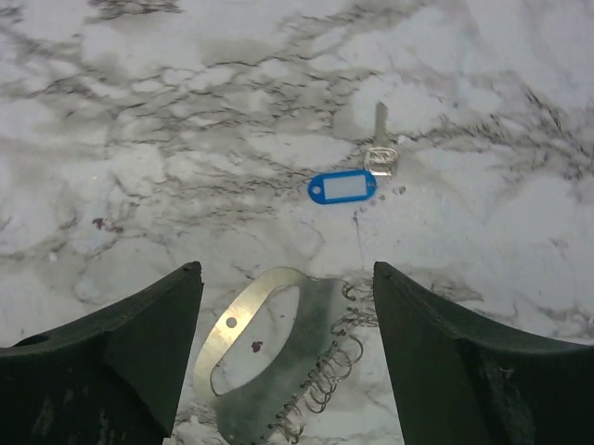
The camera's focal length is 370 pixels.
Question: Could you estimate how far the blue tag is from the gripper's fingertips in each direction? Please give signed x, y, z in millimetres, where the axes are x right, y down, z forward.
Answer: (41, -48, 113)

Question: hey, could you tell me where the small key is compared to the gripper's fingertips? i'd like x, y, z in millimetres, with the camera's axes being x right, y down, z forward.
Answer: (64, -65, 113)

